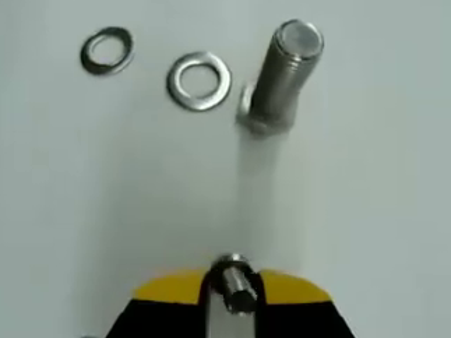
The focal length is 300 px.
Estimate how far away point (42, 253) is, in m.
0.130
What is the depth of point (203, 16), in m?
0.176
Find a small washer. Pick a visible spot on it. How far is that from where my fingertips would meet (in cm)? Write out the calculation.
Where the fingertips would meet: pixel (229, 280), depth ≈ 12.5 cm
Small washer: pixel (190, 60), depth ≈ 16.4 cm
Ahead = object depth − fingertip depth = 16.4 − 12.5 = 3.9 cm
Right of the fingertips ≈ -2.1 cm
Down from the fingertips ≈ -11.0 cm
Straight-line distance = √(ahead² + right² + down²) = √(3.9² + (-2.1)² + (-11.0)²) = 11.9 cm
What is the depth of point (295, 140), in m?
0.154
